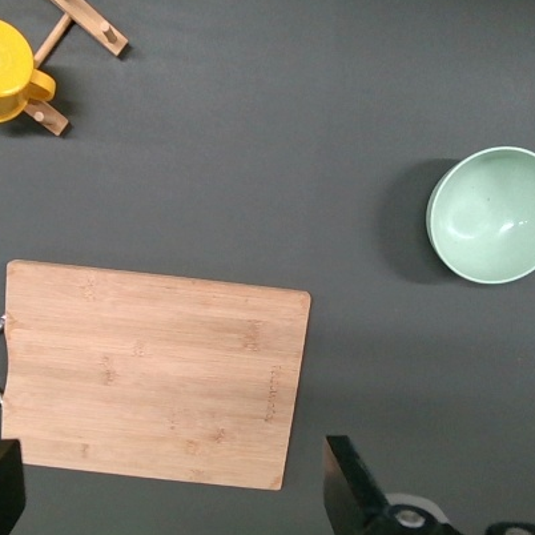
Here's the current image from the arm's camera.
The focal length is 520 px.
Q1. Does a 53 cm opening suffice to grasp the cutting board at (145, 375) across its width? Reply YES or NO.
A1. YES

